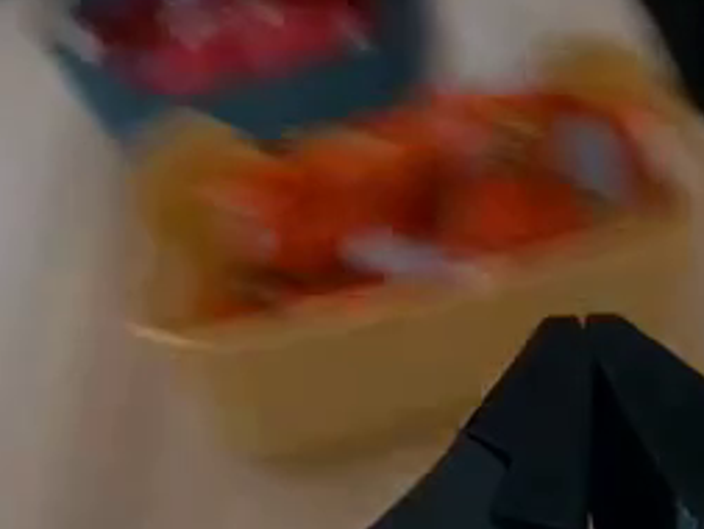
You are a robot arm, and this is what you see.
**Question:** Which one is closer up, the surface at x=360, y=23 or the surface at x=563, y=107?
**Answer:** The surface at x=563, y=107.

**Question:** If I'm looking through this camera, how far away is the surface at x=134, y=338?
**Answer:** Approximately 31.7 centimetres.

**Question:** How far is it from the surface at x=101, y=327 over to the surface at x=134, y=338?
**Answer:** Approximately 1.5 centimetres.

**Question:** What's the range from the camera to the surface at x=569, y=444?
**Answer:** Approximately 7.2 centimetres.

**Question:** Is it the case that the surface at x=101, y=327 is closer to the camera than the surface at x=324, y=332? True or false?
**Answer:** False.

